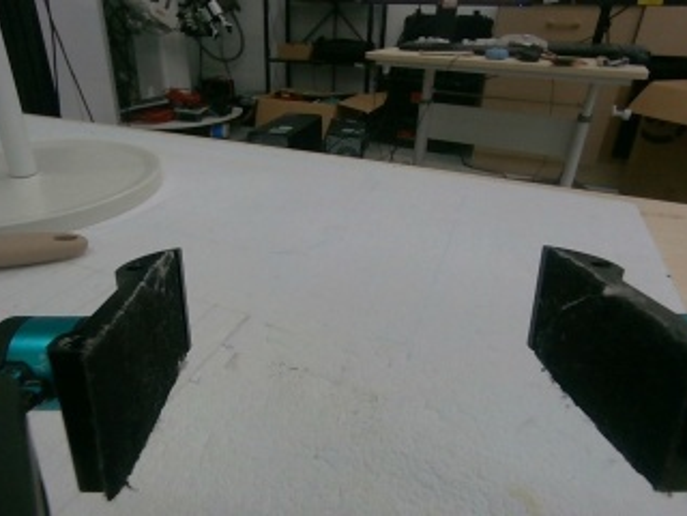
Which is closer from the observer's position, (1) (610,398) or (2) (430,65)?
(1) (610,398)

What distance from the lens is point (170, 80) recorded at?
9.801 ft

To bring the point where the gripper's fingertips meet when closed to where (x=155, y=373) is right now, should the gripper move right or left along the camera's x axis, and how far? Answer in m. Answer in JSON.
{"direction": "left", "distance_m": 0.035}

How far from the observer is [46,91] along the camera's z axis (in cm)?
133.4

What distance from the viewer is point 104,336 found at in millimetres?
66

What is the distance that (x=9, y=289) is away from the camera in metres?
0.229

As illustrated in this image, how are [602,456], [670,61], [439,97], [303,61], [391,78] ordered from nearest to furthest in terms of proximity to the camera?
[602,456], [670,61], [439,97], [391,78], [303,61]

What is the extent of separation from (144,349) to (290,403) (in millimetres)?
104

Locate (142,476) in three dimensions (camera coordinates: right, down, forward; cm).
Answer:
(-6.4, 6.9, 14.3)

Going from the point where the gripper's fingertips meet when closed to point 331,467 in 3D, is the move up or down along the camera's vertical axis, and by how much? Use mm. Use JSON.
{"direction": "down", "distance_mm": 62}

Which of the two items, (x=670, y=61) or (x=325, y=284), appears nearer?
(x=325, y=284)

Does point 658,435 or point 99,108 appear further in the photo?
point 99,108

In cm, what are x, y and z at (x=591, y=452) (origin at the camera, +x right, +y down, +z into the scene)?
(8.4, 6.6, 16.5)

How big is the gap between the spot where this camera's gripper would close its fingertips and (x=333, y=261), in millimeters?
161

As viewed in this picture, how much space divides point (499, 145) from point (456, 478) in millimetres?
2003

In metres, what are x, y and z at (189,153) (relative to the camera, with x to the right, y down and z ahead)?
(-0.152, -0.103, 0.453)

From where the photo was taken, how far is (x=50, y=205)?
299 millimetres

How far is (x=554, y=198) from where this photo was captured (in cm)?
38.0

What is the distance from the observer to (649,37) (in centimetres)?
214.8

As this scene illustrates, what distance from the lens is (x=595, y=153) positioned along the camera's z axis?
8.077 feet

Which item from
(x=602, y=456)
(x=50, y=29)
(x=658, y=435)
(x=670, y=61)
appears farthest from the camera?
(x=670, y=61)

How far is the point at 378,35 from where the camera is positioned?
3.168m

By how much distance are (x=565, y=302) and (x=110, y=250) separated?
256mm

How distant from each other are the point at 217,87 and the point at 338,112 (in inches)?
46.17

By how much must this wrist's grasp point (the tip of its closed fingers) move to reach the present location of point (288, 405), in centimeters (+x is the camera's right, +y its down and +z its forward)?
(-2.2, 4.9, 6.1)

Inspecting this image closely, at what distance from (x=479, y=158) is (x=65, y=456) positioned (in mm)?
2758

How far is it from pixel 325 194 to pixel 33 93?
54.19 inches
